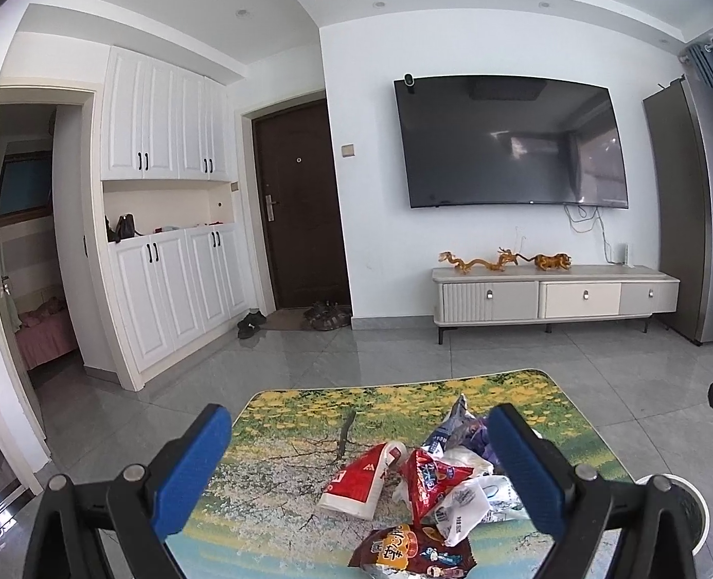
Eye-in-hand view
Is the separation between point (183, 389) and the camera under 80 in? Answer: yes
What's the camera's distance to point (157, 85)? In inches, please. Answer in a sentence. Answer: Measured from the camera, point (157, 85) is 65.4 in away.
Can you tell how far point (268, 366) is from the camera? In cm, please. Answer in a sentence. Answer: Point (268, 366) has a depth from the camera of 181.9 cm.
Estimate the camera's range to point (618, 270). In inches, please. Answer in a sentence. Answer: Along the camera's viewing axis, point (618, 270) is 61.7 in out.
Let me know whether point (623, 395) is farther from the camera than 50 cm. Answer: yes
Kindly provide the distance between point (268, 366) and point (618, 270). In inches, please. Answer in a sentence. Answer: Taking depth into account, point (268, 366) and point (618, 270) are 93.0 in apart.
